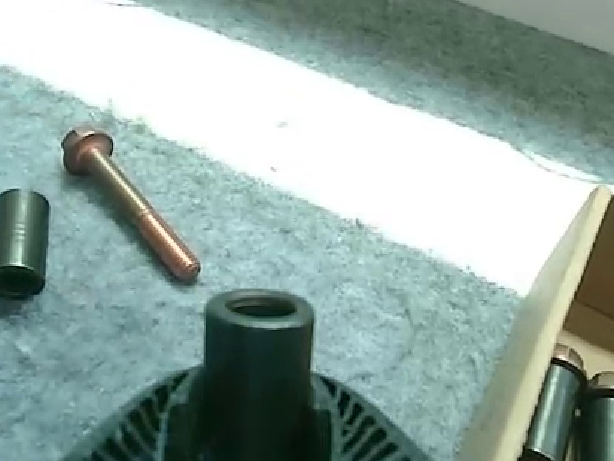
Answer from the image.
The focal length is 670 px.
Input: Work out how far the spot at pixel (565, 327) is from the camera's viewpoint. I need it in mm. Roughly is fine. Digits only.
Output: 250
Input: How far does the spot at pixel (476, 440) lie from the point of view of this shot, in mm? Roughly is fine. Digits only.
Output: 187
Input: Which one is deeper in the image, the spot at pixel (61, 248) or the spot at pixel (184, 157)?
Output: spot at pixel (184, 157)
